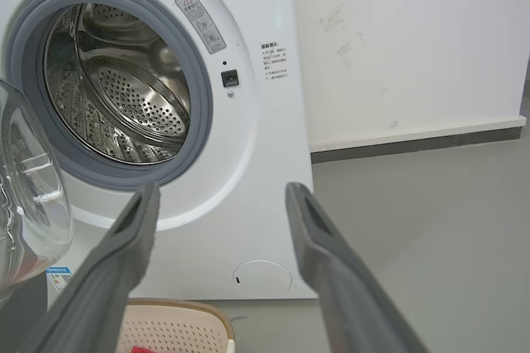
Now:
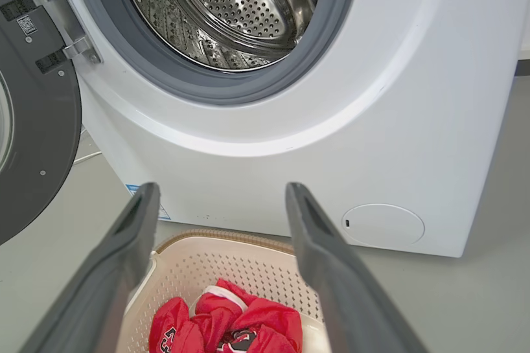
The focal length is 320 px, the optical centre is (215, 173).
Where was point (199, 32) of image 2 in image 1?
[115, 130]
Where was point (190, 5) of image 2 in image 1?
[107, 109]
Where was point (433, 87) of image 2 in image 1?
[269, 175]
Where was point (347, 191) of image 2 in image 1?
[232, 252]
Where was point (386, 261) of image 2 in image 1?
[268, 310]
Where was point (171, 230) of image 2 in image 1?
hidden
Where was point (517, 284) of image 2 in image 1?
hidden
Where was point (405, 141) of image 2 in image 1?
[262, 211]
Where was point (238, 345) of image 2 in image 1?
out of view
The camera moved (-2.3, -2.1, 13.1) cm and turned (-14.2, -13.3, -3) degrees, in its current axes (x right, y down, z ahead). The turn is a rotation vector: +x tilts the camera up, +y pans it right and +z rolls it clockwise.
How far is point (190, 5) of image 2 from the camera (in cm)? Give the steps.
Match in image 1: (107, 109)
Lens distortion: small
With the camera's turn undone = (107, 109) rotated by (14.2, 13.3, 3) degrees = (185, 22)
Shift in y = 22 - 5 = 17 px
Pixels from centre = 22 - 173 = -151 px
Depth = (focal length × move down - pixels from centre × move ahead) / shift = (320 × (-2.1) - (-151) × 13.1) / 17 = (-672 - (-1978.1)) / 17 = 1306.1 / 17 = 76.8 cm
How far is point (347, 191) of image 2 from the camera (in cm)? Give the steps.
Match in image 1: (232, 252)
Lens distortion: small
With the camera's turn undone = (232, 252) rotated by (14.2, 13.3, 3) degrees = (305, 175)
Shift in x = 305 - 347 = -42 px
Pixels from centre = 305 - 215 = 90 px
Depth = (focal length × move right - pixels from centre × move ahead) / shift = (320 × (-2.3) - 90 × 13.1) / (-42) = (-736 - 1179) / (-42) = -1915 / (-42) = 45.6 cm
